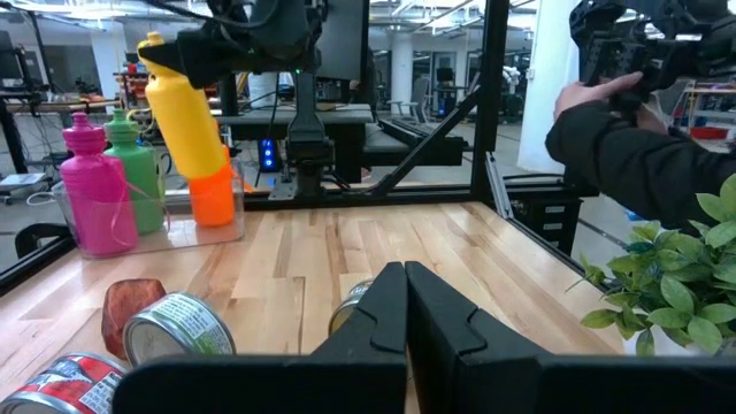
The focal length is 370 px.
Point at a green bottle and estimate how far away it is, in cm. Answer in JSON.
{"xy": [136, 170], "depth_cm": 57.0}
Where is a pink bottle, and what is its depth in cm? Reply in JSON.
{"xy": [93, 183], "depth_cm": 50.8}
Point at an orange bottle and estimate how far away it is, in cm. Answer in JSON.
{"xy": [213, 198], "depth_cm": 58.0}
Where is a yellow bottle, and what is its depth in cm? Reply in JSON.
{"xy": [184, 109], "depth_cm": 52.1}
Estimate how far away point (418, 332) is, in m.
0.082
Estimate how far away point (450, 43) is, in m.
3.885
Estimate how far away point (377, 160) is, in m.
1.101
